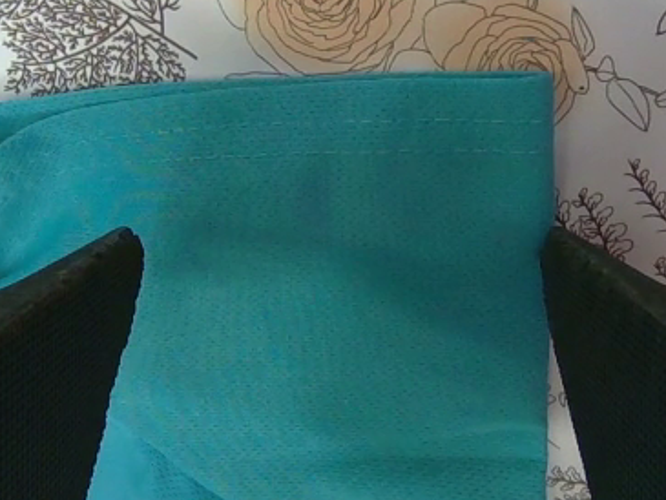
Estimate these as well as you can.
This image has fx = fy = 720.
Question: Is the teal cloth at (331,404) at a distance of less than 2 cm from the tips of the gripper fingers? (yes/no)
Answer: no

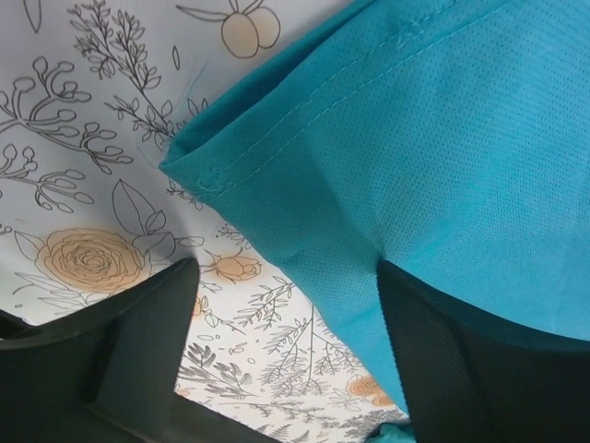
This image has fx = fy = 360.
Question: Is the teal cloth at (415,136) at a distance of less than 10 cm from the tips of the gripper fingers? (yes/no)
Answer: yes

